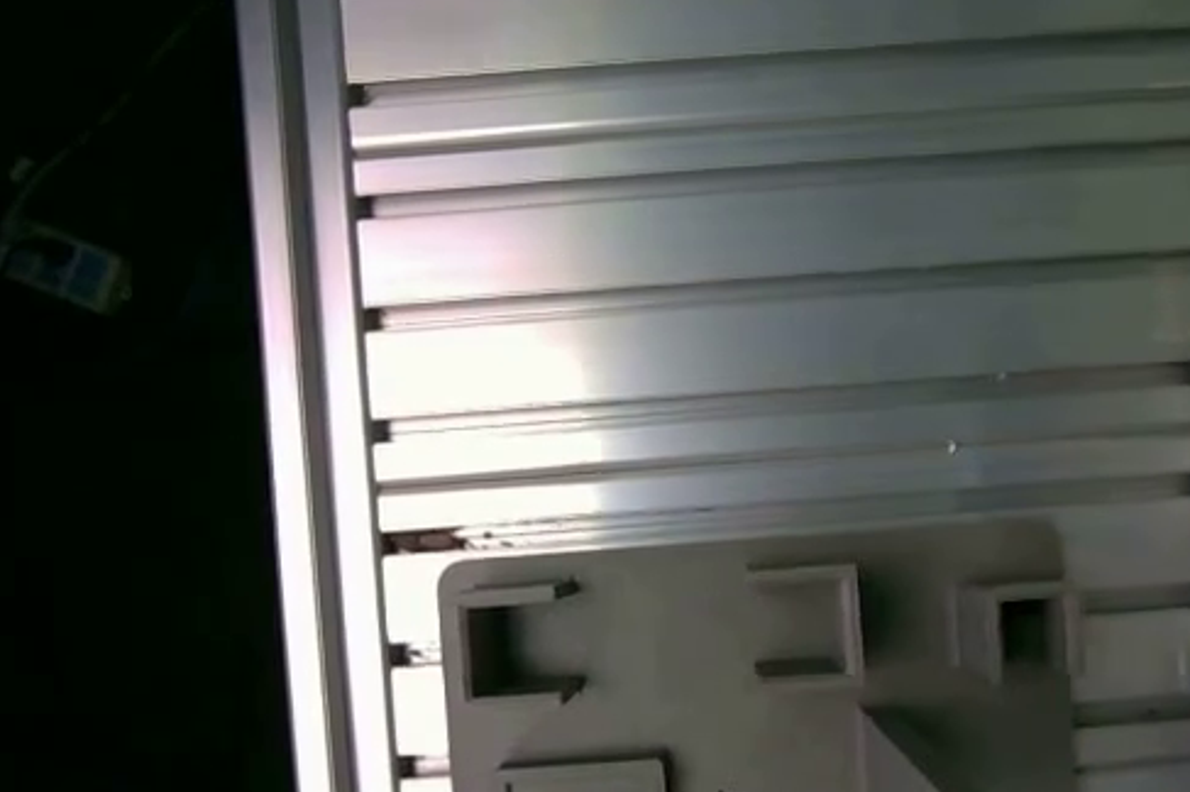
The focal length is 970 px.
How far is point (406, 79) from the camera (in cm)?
34.1
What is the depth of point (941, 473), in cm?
34.3
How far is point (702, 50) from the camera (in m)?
0.340
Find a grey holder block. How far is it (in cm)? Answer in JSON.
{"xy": [492, 614], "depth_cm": 32.4}
